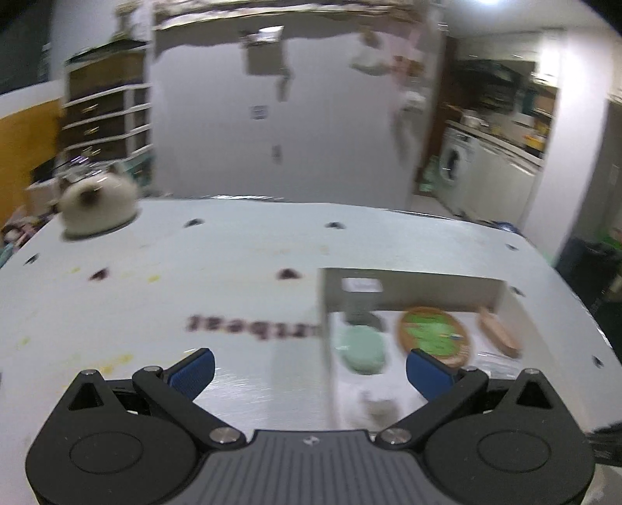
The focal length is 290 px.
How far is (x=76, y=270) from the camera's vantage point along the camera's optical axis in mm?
354

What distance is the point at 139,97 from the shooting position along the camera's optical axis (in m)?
0.79

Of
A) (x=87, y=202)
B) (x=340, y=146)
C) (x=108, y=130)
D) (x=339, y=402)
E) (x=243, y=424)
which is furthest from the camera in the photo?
(x=340, y=146)

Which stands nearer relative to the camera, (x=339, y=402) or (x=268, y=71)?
(x=339, y=402)

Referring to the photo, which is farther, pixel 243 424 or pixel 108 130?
pixel 108 130

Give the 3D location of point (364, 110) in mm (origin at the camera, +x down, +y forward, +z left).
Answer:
(-667, 955, -208)

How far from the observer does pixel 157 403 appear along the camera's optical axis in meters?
0.07

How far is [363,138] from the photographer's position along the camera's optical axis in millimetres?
1030

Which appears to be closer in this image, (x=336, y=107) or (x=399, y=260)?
(x=399, y=260)

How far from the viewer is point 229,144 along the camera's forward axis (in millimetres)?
1041

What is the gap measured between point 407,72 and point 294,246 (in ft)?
3.02

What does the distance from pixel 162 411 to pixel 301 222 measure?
47.7cm

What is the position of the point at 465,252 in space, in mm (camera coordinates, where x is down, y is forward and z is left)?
(-60, 497, -296)

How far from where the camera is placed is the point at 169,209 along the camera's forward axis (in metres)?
0.53

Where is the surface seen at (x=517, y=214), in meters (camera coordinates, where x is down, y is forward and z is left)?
(-0.499, 1.654, -1.482)

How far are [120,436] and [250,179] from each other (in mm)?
1195

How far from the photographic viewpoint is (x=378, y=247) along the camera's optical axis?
18.68 inches

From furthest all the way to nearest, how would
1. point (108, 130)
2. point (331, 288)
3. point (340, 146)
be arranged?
point (340, 146) → point (108, 130) → point (331, 288)

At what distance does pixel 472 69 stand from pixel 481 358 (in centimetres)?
312.0

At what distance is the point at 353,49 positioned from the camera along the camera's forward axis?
799 mm

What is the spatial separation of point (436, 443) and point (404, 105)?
1170 millimetres

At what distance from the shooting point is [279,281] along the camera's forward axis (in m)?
0.38

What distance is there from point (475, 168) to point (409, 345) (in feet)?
8.37
